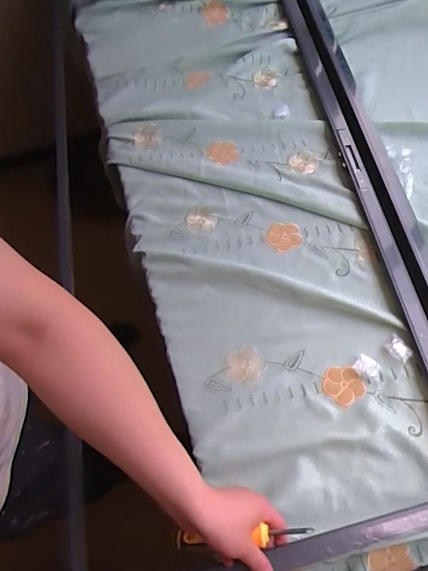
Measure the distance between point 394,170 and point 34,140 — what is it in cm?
131.8

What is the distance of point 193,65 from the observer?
84.6cm

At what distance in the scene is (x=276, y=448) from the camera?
1.866 ft

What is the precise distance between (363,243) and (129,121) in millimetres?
519

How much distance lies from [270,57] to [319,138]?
0.724ft

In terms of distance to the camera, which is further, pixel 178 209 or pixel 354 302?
pixel 178 209

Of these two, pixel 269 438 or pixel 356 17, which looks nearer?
pixel 269 438

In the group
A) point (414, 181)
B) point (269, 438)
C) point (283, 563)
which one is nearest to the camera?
point (283, 563)

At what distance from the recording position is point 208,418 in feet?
1.964

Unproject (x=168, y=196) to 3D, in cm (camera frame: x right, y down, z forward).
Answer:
(-8.2, -16.5, 75.0)

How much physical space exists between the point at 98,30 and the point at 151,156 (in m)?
0.368

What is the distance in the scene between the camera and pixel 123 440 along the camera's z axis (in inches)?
15.69

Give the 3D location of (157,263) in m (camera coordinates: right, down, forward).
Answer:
(-0.096, -0.037, 0.694)

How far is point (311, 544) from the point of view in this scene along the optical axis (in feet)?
1.571

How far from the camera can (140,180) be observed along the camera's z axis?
0.775m

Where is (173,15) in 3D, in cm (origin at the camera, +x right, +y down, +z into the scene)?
(-9.1, -60.9, 91.4)

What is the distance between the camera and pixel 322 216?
70.8 cm

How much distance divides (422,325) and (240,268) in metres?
0.304

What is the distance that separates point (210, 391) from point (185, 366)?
5.6 cm

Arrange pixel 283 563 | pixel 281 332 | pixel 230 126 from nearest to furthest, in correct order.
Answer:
pixel 283 563
pixel 281 332
pixel 230 126

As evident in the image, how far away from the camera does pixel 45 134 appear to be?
1510mm

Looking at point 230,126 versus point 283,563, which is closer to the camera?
point 283,563

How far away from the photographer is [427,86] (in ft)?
2.637
